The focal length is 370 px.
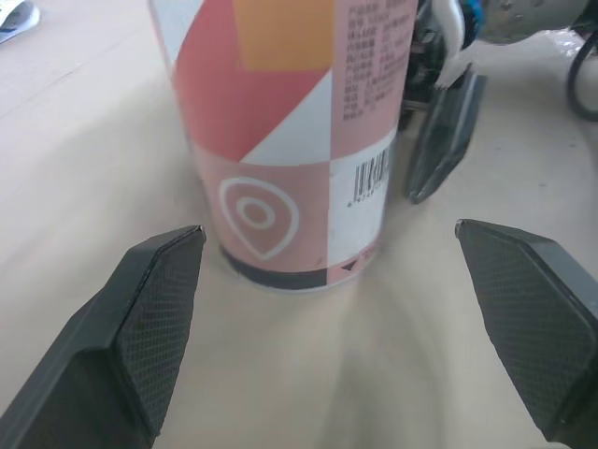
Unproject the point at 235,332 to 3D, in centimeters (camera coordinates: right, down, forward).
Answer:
(-2.1, 3.5, 11.8)

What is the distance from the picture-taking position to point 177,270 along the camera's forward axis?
0.081 metres

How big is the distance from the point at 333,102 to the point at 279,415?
0.083m

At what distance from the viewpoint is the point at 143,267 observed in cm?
6.9

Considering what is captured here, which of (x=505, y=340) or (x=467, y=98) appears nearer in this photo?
(x=505, y=340)

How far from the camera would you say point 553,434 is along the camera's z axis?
6.4cm

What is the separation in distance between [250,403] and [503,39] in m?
0.253

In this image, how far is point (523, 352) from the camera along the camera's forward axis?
7.2 centimetres

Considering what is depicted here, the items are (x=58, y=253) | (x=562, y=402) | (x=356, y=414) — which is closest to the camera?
(x=562, y=402)

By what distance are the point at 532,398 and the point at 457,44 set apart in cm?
14.3

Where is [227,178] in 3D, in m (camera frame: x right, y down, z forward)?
(-0.019, -0.012, 0.097)

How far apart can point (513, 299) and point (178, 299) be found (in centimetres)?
7.1

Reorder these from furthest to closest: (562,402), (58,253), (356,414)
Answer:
(58,253), (356,414), (562,402)

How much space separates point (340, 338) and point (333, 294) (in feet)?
0.053

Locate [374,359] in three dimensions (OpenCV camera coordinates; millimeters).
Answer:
(22, 41, 111)

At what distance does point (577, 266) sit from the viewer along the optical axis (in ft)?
0.218

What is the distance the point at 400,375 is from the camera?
10.7cm

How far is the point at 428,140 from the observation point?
145mm

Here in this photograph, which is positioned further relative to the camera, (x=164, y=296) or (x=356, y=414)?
(x=356, y=414)

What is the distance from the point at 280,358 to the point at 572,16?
0.810ft

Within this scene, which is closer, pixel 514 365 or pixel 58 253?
pixel 514 365

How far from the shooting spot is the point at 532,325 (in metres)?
0.070

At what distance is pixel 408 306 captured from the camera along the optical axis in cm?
12.2
